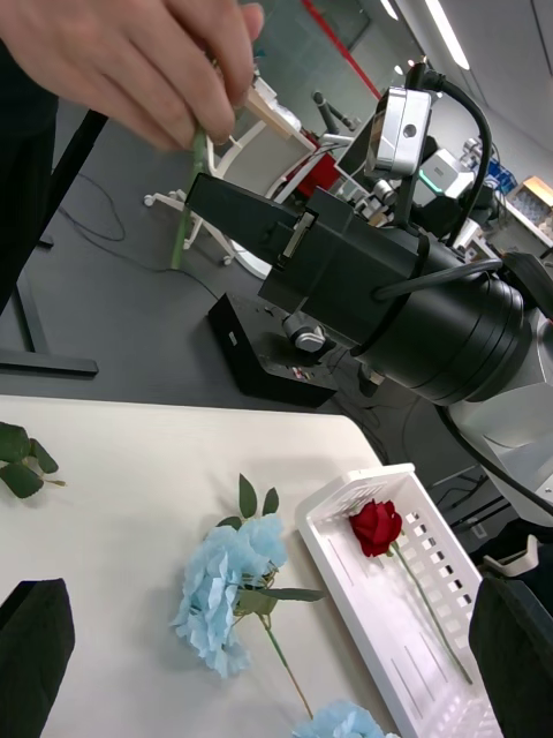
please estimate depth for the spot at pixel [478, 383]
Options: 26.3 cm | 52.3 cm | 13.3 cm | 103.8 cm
26.3 cm

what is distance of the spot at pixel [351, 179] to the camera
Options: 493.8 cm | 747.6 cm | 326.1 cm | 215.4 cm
326.1 cm

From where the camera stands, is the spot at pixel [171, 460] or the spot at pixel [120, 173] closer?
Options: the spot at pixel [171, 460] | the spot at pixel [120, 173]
the spot at pixel [171, 460]

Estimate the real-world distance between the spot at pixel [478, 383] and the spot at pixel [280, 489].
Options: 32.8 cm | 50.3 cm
50.3 cm

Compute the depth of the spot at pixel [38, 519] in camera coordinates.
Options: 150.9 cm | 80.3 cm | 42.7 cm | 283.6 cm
42.7 cm

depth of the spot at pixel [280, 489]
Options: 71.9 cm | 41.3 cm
71.9 cm

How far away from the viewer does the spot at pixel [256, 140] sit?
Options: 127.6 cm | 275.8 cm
275.8 cm

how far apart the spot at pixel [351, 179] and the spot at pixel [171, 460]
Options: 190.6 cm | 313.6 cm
313.6 cm

